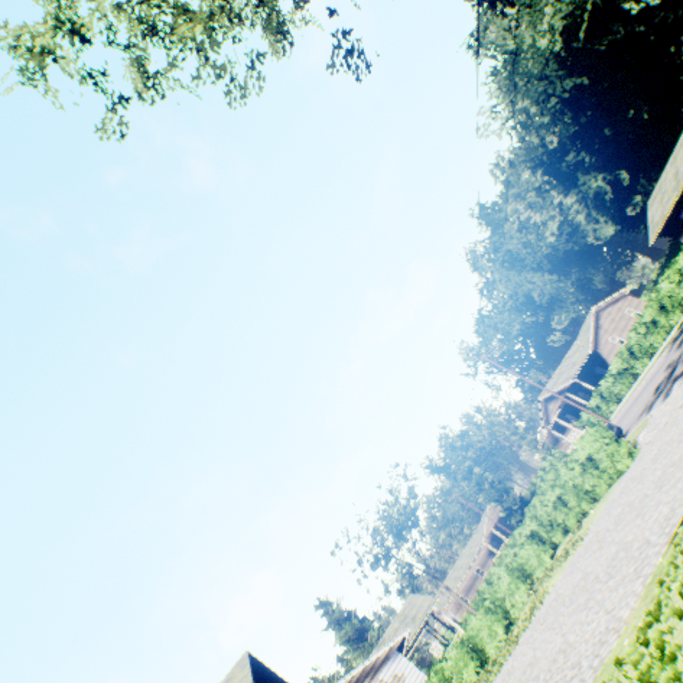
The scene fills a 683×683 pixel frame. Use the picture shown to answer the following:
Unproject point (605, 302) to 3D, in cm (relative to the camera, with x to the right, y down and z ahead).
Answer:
(3081, -432, 5201)

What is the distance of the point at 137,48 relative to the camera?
15.1 m

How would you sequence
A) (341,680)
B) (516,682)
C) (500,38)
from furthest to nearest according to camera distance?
(500,38) > (341,680) > (516,682)

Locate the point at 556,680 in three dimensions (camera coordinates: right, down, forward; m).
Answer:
(3.63, 5.71, 7.19)

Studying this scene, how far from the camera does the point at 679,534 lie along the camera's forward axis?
6.54 meters

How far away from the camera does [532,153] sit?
5499 cm

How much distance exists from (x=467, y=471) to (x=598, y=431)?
41.9 m

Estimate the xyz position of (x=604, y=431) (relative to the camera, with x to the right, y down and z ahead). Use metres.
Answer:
(10.82, 3.72, 18.07)

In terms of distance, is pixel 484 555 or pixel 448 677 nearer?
pixel 448 677

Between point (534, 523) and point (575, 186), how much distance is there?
4803 centimetres

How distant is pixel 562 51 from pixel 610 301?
26.3 metres

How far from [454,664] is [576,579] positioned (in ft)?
43.6

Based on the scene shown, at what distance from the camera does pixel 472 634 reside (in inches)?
858

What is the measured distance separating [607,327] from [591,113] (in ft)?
80.7

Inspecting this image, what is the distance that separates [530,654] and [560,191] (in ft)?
190

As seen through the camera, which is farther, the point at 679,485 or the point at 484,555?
the point at 484,555

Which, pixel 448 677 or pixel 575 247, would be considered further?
pixel 575 247

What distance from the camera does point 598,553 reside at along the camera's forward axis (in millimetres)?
11241

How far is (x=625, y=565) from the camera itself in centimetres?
797

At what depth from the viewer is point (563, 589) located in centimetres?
1252

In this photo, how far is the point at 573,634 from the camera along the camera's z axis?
8.14m

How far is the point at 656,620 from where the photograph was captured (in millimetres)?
4363

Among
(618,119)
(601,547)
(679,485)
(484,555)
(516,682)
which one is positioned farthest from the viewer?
(484,555)
